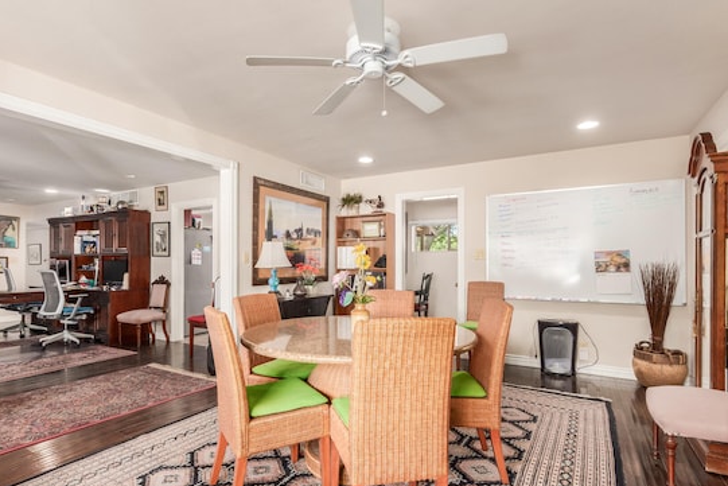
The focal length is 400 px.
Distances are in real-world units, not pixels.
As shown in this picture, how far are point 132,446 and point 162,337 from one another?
3.81 metres

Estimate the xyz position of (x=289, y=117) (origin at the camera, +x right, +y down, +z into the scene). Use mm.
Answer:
(-625, -1043, 3353)

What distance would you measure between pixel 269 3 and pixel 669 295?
4.19 metres

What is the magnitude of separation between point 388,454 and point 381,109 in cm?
251

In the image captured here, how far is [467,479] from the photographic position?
2.15 meters

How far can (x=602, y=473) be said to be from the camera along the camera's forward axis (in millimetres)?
2215

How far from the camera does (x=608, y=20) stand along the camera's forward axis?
6.90 feet

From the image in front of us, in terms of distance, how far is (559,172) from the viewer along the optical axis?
180 inches

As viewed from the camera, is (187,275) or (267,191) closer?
(267,191)

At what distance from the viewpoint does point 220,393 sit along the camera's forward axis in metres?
1.89

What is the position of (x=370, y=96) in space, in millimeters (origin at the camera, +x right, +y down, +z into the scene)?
(42, -1060, 2945)

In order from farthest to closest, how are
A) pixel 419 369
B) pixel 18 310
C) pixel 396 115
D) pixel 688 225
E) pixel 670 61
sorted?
pixel 18 310
pixel 688 225
pixel 396 115
pixel 670 61
pixel 419 369

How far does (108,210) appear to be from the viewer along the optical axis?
6.02 m

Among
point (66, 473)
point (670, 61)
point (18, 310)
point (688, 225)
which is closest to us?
point (66, 473)

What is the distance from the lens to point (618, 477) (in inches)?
86.0

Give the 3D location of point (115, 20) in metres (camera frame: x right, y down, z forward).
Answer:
(-1.26, -1.12, 1.99)

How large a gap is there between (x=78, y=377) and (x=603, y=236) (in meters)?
5.56

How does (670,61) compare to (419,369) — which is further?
(670,61)

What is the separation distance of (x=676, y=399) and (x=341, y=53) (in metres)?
2.67

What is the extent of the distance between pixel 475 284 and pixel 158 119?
329 cm

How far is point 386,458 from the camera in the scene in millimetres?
1557

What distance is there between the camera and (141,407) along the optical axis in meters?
3.08

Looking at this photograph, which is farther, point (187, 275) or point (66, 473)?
point (187, 275)
